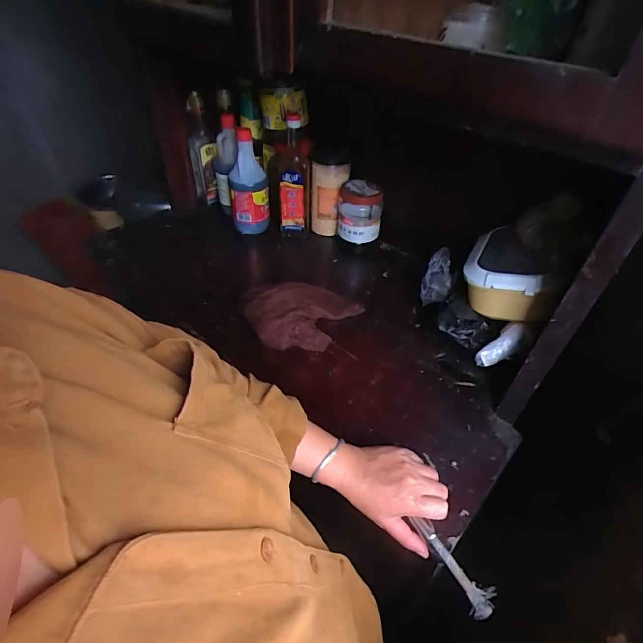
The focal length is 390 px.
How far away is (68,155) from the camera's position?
1481 millimetres

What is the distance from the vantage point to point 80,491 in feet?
0.58

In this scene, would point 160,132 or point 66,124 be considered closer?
point 160,132

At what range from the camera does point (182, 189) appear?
104.9cm

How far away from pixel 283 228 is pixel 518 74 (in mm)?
648

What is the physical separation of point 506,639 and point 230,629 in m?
0.52

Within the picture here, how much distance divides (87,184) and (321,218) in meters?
1.17

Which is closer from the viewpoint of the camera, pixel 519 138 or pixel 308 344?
pixel 519 138

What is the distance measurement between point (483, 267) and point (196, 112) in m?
0.75

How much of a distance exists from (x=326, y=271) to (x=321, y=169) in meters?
0.21

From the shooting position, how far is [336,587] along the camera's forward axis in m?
0.36

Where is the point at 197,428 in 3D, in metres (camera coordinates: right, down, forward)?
(-0.080, 0.069, 0.253)

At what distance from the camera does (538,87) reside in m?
0.34

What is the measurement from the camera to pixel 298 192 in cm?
86.9

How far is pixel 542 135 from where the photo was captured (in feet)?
1.19

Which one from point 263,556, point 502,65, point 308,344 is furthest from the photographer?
point 308,344

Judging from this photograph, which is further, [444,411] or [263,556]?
[444,411]

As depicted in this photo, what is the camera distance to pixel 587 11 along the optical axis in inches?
17.37

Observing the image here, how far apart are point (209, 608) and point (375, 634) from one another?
0.996 feet

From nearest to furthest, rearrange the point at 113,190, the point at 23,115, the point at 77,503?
1. the point at 77,503
2. the point at 23,115
3. the point at 113,190

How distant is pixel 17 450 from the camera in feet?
0.52

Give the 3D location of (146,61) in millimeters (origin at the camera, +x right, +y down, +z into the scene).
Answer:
(-453, -674, 1014)

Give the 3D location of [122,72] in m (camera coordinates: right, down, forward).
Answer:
(-0.562, -0.705, 1.106)
